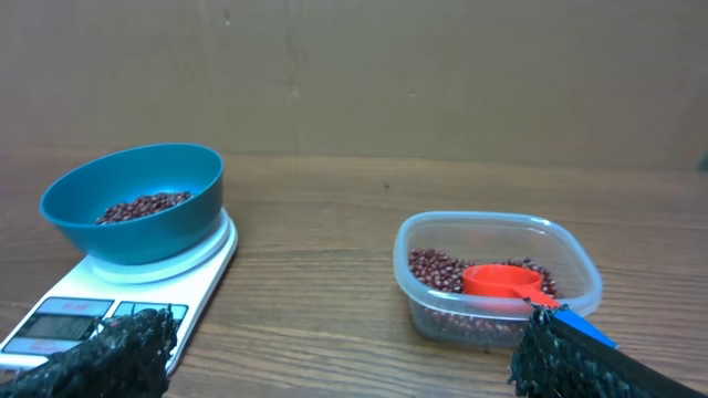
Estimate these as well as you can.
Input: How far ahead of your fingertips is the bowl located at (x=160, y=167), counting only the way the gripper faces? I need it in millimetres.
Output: 339mm or so.
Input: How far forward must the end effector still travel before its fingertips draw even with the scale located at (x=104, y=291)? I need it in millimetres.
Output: Roughly 199mm.
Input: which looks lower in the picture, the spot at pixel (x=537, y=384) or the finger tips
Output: In the picture, the spot at pixel (x=537, y=384) appears lower than the finger tips.
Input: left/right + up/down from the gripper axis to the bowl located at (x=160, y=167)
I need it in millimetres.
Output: Move 235mm to the left and 77mm down.
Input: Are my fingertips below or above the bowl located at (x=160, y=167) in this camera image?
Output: In the camera image, the fingertips are below the bowl located at (x=160, y=167).
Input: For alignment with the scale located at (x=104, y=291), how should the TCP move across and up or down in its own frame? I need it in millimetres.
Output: It's 237mm to the left and 152mm down.
